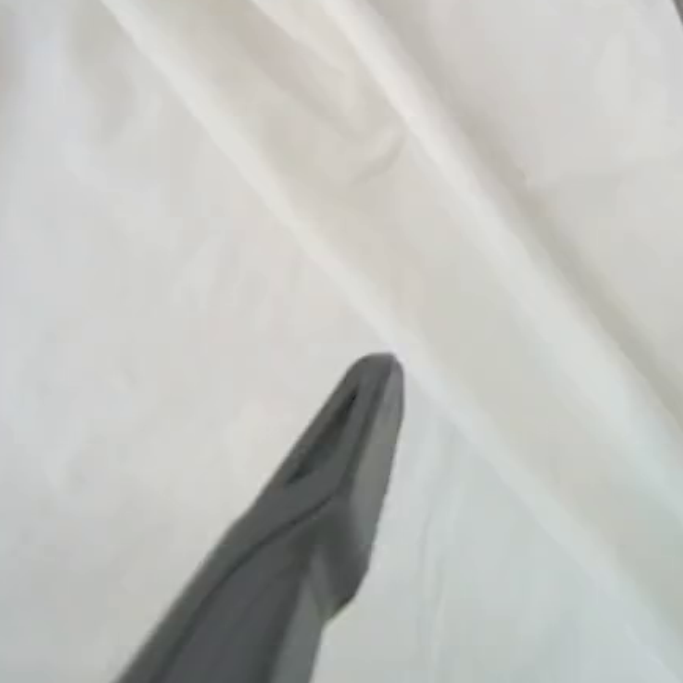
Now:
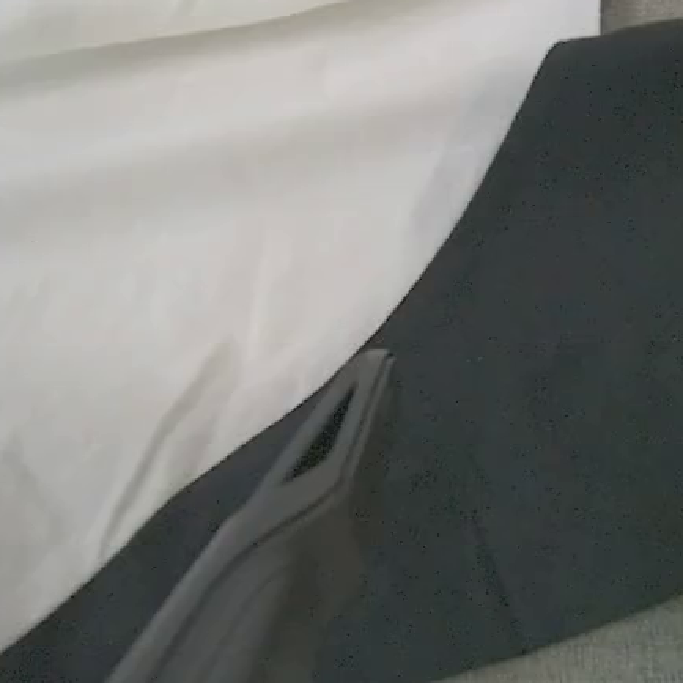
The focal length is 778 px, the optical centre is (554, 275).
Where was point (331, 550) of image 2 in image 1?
on the gripper
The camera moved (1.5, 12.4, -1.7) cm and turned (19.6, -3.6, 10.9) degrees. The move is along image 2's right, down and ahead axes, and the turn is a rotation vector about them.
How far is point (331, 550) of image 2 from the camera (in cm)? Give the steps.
In image 1: it moves with the camera, so can't triangulate
Depth by eye ≈ 8.1 cm
